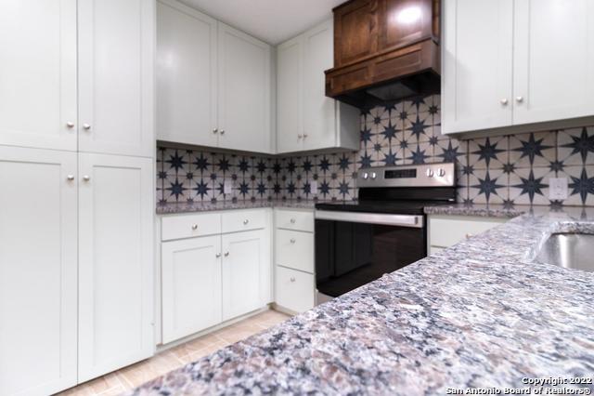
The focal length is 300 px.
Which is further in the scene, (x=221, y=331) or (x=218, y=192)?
(x=218, y=192)

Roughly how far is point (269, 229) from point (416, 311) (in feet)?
6.93

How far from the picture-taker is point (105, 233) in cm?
152

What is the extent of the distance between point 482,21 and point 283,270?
200 cm

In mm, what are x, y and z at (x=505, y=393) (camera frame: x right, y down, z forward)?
(140, 131, 204)

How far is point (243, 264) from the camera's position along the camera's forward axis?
7.29ft

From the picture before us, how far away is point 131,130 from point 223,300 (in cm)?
123

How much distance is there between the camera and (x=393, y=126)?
2.30m

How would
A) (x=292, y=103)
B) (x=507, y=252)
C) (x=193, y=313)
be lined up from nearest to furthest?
(x=507, y=252) < (x=193, y=313) < (x=292, y=103)

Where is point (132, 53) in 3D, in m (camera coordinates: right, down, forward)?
(-0.88, -0.77, 1.61)

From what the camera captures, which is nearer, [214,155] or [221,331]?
[221,331]

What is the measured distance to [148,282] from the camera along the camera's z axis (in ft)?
5.51

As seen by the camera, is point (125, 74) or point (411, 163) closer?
point (125, 74)

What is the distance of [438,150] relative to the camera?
6.86ft

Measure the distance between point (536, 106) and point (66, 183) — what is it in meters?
2.28

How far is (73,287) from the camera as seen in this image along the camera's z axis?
1.43 metres

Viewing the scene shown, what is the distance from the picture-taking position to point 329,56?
2258mm

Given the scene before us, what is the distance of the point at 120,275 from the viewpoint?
5.17 ft

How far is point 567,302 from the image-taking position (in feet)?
1.17

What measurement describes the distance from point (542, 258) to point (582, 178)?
1.29m

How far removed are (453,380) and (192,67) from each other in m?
2.31

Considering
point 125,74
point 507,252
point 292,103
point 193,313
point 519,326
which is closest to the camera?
point 519,326

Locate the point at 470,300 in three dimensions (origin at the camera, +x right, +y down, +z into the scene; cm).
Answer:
(21, 12, 37)
